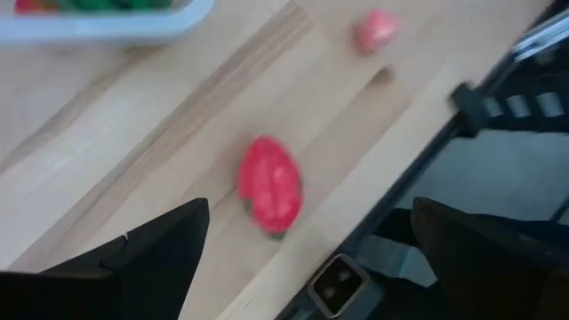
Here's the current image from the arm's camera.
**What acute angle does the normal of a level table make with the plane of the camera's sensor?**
around 70 deg

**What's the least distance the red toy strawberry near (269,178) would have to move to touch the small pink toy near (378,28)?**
around 10.8 cm

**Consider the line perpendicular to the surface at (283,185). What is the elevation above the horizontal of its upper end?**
around 77 deg

